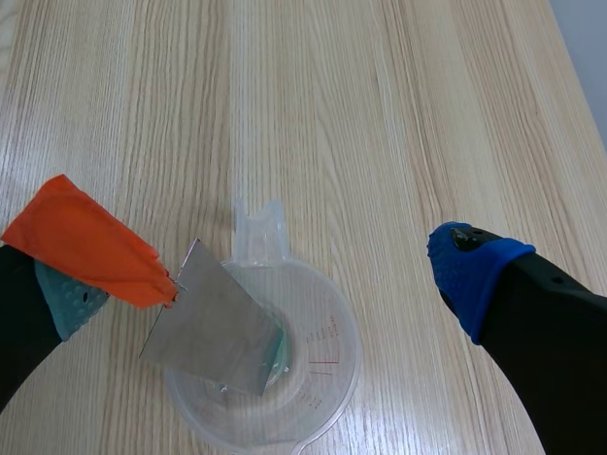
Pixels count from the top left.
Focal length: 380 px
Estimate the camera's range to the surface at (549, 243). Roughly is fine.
14in.
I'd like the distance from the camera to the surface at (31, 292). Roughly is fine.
Its depth is about 3in.
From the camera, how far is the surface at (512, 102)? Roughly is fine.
The surface at (512, 102) sits about 16in away.
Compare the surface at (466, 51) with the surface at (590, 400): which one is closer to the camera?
That would be the surface at (590, 400).
